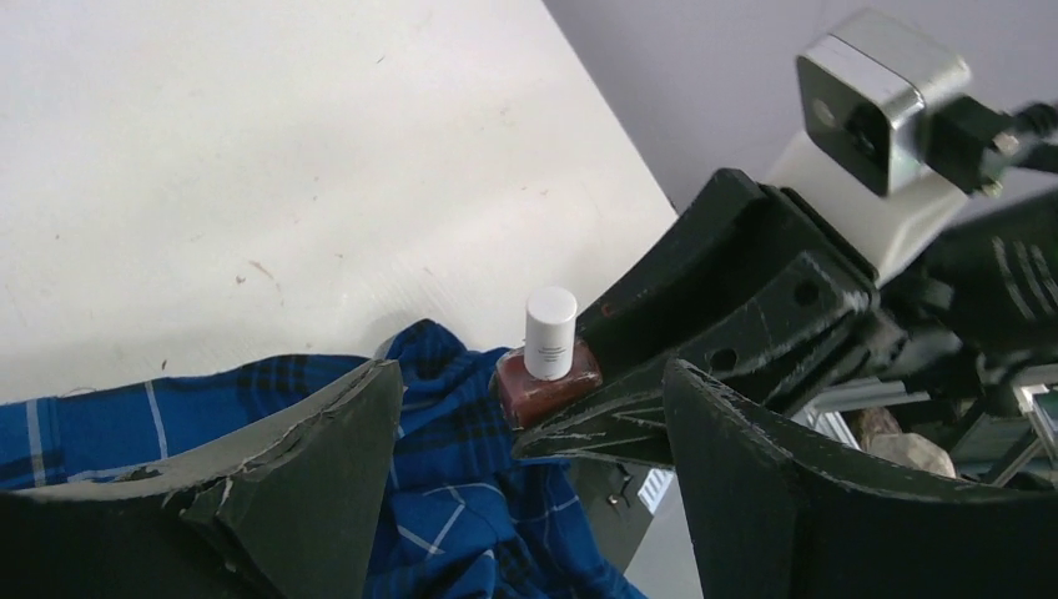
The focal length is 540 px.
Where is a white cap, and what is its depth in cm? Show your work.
Location: (553, 302)
Edges: (526, 332), (574, 334)
Size in pixels = √((574 - 526)² + (334 - 332)²) = 48 px
Actual size ≈ 1.5 cm
Distance from the camera = focal length × actual size / size in pixels = 540 × 1.5 / 48 = 16.9 cm
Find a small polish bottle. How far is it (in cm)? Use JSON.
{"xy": [549, 373], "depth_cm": 18.2}
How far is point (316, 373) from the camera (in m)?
0.328
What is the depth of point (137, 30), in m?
0.358
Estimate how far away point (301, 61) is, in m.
0.428
